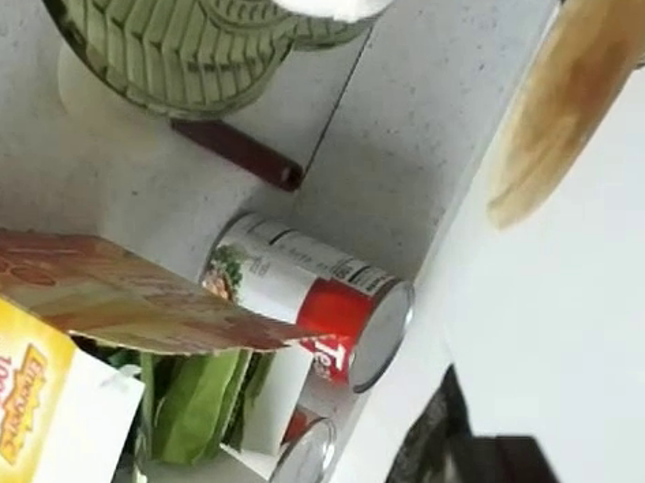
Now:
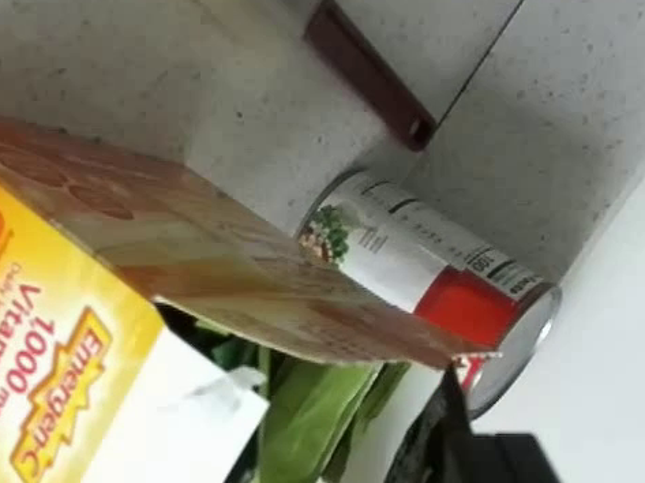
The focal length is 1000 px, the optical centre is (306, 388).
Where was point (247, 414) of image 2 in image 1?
[132, 393]
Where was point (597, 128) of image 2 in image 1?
[427, 152]
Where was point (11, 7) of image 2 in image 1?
out of view
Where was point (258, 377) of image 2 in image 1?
[137, 369]
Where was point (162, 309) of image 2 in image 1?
[74, 338]
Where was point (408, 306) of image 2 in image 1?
[287, 312]
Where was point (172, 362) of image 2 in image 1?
[85, 369]
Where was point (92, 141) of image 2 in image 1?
[26, 232]
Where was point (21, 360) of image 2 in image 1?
out of view
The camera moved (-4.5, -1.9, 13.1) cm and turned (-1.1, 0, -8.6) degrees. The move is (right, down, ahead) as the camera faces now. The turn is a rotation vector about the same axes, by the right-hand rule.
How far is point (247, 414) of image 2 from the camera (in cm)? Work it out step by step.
Same point in image 1: (132, 393)
Lens distortion: small
With the camera's turn undone = (132, 393) rotated by (1.1, 0, 8.6) degrees = (135, 348)
Parallax in x = 135 - 247 = -112 px
Pixels from centre = 135 - 306 = -171 px
Depth = (focal length · move right - pixels from centre · move ahead) / parallax = (1000 · (-4.5) - (-171) · 13.1) / (-112) = (-4500 - (-2240.1)) / (-112) = -2259.9 / (-112) = 20.2 cm
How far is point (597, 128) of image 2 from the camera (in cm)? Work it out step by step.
Same point in image 1: (427, 152)
Lens distortion: small
With the camera's turn undone = (427, 152) rotated by (1.1, 0, 8.6) degrees = (463, 153)
Parallax in x = 463 - 597 = -134 px
Pixels from centre = 463 - 306 = 157 px
Depth = (focal length · move right - pixels from centre · move ahead) / parallax = (1000 · (-4.5) - 157 · 13.1) / (-134) = (-4500 - 2056.7) / (-134) = -6556.7 / (-134) = 48.9 cm
